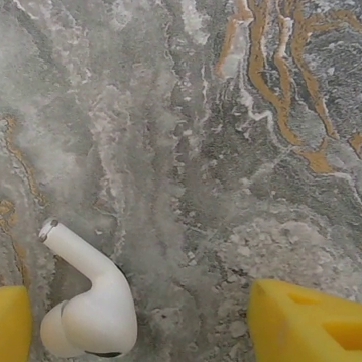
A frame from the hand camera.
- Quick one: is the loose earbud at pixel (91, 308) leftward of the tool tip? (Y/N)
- Y
